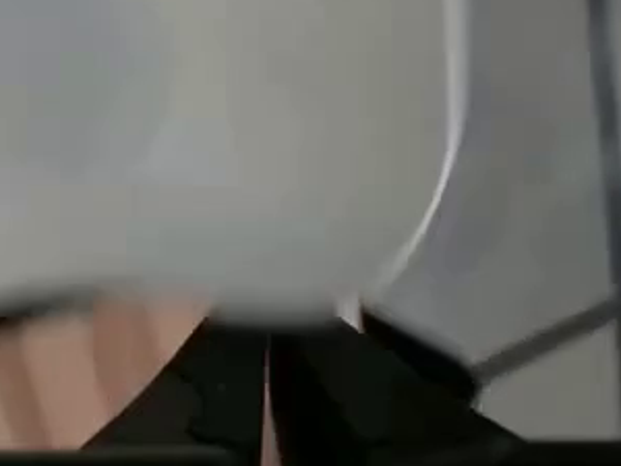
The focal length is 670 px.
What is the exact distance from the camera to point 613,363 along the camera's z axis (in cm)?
189.5

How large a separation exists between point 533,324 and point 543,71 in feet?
1.95

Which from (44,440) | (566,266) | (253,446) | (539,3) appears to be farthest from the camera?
(566,266)

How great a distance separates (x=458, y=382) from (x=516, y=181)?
1.29 meters

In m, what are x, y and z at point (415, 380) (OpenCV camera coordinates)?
(0.011, 0.015, 0.075)

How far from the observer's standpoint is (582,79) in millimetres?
1631

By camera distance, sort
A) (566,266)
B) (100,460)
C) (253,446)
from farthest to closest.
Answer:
(566,266), (253,446), (100,460)

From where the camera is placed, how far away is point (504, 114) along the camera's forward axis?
1.53 m

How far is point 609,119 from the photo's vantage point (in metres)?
1.71

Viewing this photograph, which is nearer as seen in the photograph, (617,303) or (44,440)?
(44,440)

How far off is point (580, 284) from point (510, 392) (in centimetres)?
31.8

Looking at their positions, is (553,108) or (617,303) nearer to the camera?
(553,108)

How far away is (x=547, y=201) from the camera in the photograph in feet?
5.42

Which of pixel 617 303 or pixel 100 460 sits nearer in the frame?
pixel 100 460

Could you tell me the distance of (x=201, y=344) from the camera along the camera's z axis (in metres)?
0.08

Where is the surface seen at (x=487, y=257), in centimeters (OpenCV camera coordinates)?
(38.7, 5.3, 159.1)

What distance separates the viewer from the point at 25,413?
0.29 metres

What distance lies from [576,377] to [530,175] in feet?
1.87

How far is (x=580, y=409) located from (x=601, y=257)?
1.303 feet

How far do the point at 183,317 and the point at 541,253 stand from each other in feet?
4.86

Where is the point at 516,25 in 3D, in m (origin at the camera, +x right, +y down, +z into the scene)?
(0.434, -0.447, 1.497)

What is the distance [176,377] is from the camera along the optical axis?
0.07m

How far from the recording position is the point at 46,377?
28.8 cm
